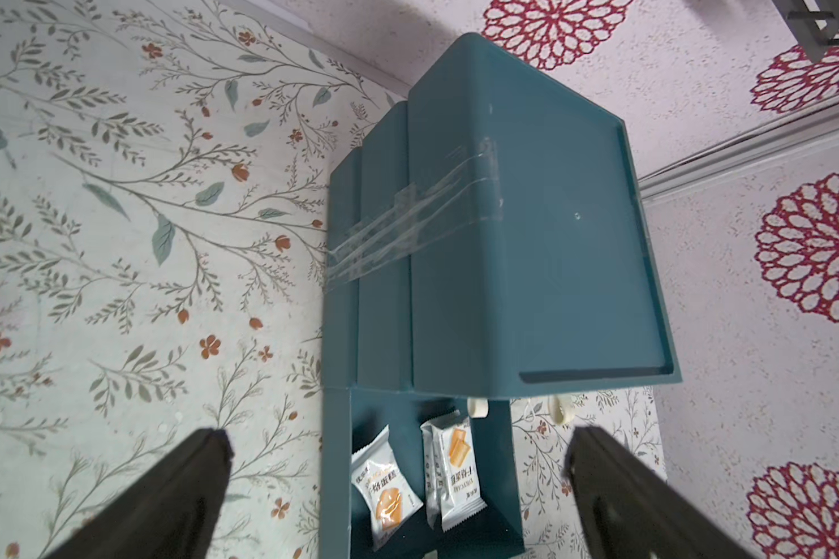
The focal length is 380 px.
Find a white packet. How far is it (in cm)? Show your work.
Location: (387, 494)
Edges: (362, 494), (406, 480)
Span in the image = √((406 - 362)² + (494 - 480)²) = 46 px
Physical span ≈ 4.2 cm
Depth = focal length × physical span / span in the image = 380 × 4.2 / 46 = 34.7 cm
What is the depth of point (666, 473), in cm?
67.5
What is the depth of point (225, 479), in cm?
9.7
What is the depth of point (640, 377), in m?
0.241
